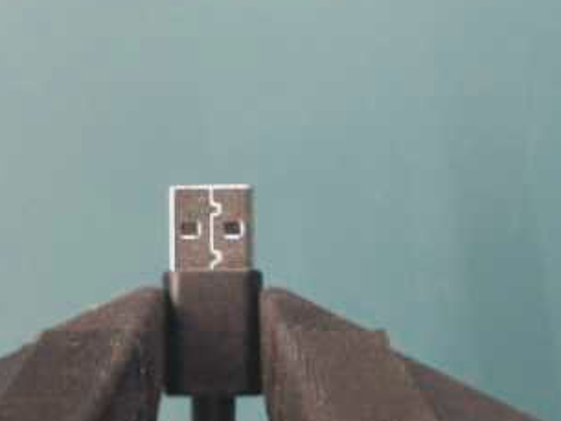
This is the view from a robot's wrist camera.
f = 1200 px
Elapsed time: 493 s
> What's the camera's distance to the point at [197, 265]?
Approximately 15.9cm
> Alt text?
USB connector between two dark gripper fingers
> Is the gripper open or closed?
The gripper is closed on the dark body of a connector.
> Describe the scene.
Two dark gripper fingers hold a USB connector by its dark body, with its metal end pointing up in the image. A bit of dark cable shows below it, and the background is a plain blue-green surface.
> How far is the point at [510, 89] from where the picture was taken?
Approximately 22.0cm
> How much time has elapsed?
The elapsed time is 493 s.
